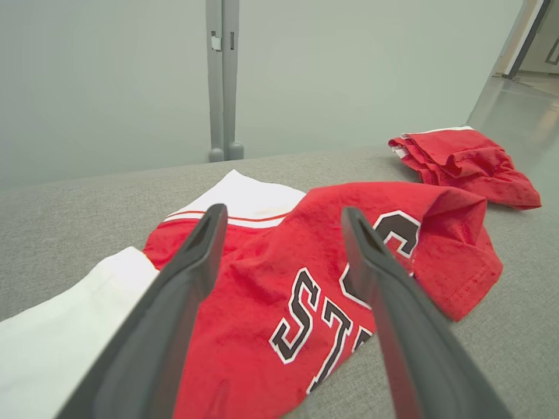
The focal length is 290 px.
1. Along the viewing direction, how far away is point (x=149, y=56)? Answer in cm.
Around 52.5 cm
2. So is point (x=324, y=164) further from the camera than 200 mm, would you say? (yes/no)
Yes
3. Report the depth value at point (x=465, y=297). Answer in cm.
Around 22.9 cm
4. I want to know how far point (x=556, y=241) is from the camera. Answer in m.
Around 0.353 m
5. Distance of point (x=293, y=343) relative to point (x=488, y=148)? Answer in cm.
Around 37.1 cm
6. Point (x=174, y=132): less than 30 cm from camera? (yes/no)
No
